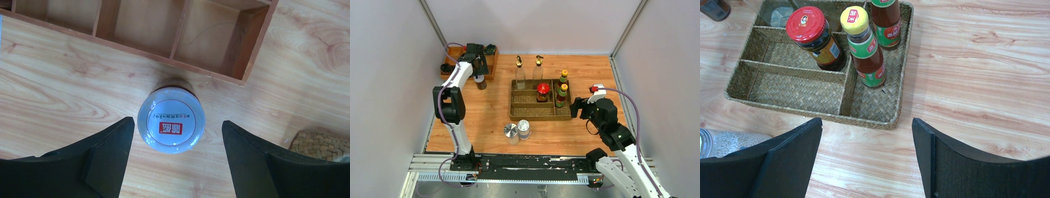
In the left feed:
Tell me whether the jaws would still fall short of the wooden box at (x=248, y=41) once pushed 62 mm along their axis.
Yes.
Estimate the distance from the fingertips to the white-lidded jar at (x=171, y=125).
The fingertips are 0.011 m from the white-lidded jar at (x=171, y=125).
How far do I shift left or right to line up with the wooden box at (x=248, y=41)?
For the wooden box at (x=248, y=41): 0.083 m to the right.
